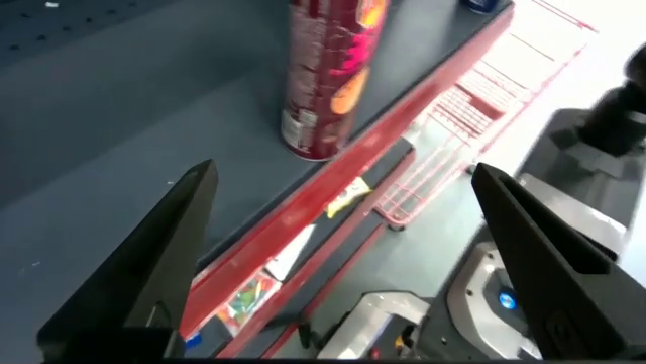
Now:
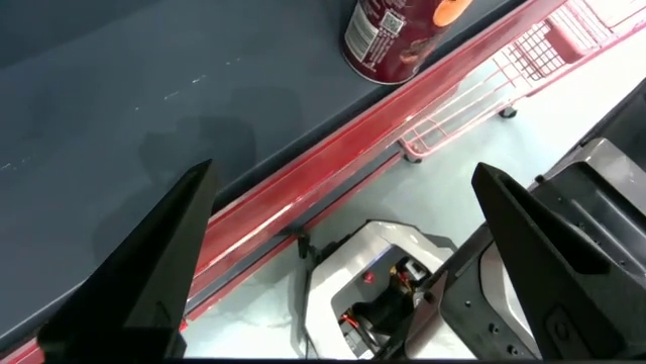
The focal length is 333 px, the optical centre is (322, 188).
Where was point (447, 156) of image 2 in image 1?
[428, 218]
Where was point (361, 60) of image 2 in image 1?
[297, 146]
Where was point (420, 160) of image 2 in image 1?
[403, 227]
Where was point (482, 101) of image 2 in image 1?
[447, 163]
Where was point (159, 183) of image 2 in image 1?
hidden
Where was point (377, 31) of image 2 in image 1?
[299, 124]
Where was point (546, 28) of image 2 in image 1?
[468, 98]
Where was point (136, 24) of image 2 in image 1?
[123, 150]
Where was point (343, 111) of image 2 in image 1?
[289, 186]
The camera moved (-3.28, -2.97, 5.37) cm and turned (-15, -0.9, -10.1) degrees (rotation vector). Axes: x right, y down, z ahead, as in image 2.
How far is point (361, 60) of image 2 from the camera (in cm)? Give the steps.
Match in image 1: (297, 146)
Lens distortion: small
Without the rotation = (297, 146) rotated by (15, 0.9, 10.1) degrees = (317, 49)
Shift in x = 317 − 361 = -44 px
Pixels from centre = 317 − 322 = -5 px
Depth = (focal length × move right − pixels from centre × move ahead) ÷ shift = (333 × (-3.28) − (-5) × 5.37) ÷ (-44) = (-1092.24 − (-26.85)) ÷ (-44) = -1065.39 ÷ (-44) = 24.2 cm
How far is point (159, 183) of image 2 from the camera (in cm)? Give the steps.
Match in image 1: hidden, so can't triangulate
Depth by eye ≈ 20.4 cm
